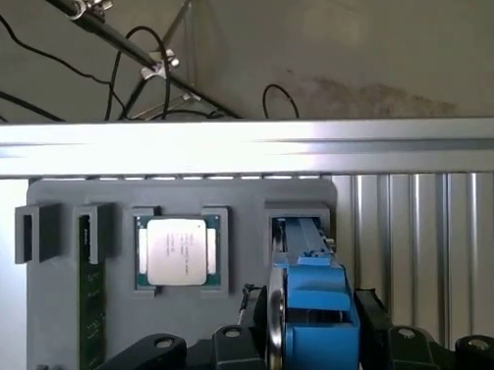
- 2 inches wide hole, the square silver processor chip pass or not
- yes
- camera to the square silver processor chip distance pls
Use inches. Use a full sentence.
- The scene depth at the square silver processor chip is 9.5 inches.
